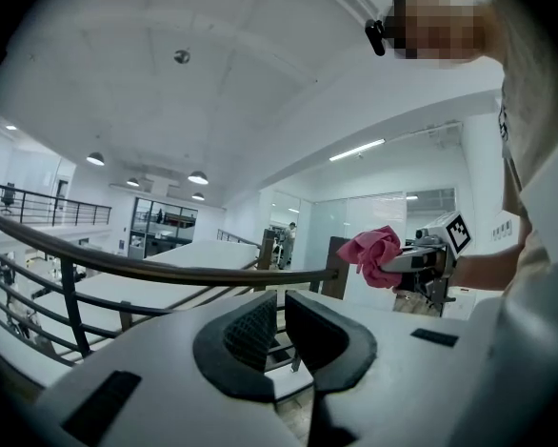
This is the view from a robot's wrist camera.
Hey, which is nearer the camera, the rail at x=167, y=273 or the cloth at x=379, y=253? The cloth
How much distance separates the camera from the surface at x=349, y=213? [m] 3.26 m
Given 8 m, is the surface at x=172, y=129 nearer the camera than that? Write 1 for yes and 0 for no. 1
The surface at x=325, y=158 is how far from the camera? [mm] 1588 mm
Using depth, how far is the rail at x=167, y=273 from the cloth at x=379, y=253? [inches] 30 in
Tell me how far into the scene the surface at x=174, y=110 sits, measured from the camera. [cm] 264 cm
